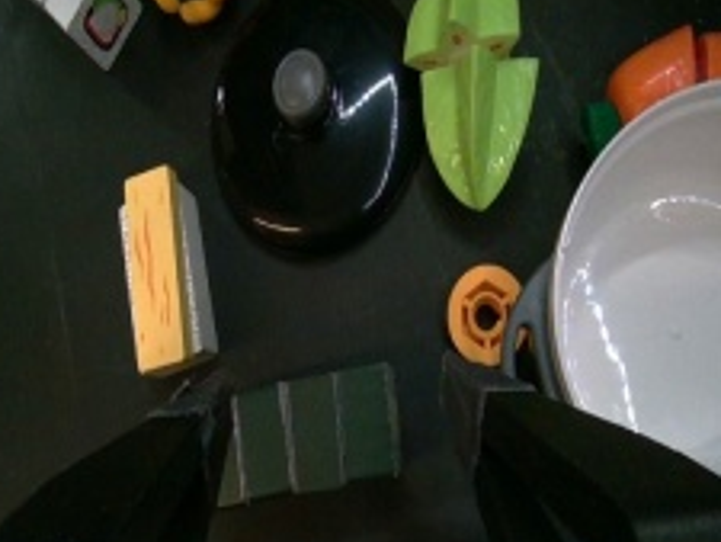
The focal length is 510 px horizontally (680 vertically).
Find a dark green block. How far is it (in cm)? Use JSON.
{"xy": [315, 460], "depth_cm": 21.7}
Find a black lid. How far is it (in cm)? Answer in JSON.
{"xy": [318, 117], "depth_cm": 24.8}
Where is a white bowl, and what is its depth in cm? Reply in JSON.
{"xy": [636, 264], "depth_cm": 22.4}
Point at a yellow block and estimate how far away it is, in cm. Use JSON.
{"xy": [155, 251], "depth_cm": 25.5}
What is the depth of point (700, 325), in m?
0.217
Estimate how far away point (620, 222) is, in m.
0.222
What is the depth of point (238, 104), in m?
0.272
